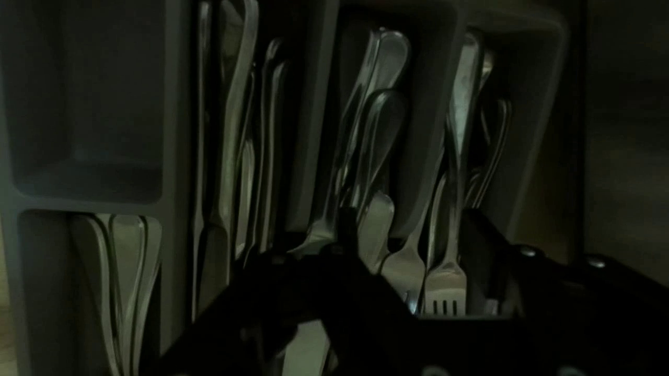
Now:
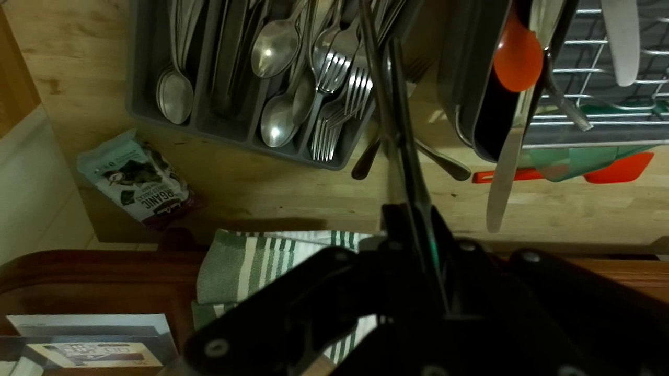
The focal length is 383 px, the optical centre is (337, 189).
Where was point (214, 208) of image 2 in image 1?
out of view
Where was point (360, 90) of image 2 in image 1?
hidden
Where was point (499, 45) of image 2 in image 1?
out of view
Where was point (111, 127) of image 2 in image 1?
out of view
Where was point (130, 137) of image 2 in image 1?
out of view
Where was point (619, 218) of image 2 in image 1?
out of view
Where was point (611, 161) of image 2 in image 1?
out of view
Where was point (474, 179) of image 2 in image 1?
out of view
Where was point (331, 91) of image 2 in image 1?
hidden
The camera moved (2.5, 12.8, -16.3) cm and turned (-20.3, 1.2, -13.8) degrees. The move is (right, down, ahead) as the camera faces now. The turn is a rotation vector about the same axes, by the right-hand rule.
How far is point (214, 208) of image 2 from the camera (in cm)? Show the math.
Match in image 1: out of view, so can't triangulate
Depth by eye ≈ 57.3 cm
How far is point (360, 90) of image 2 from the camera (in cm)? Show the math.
Match in image 1: hidden, so can't triangulate
Depth by eye ≈ 42.3 cm
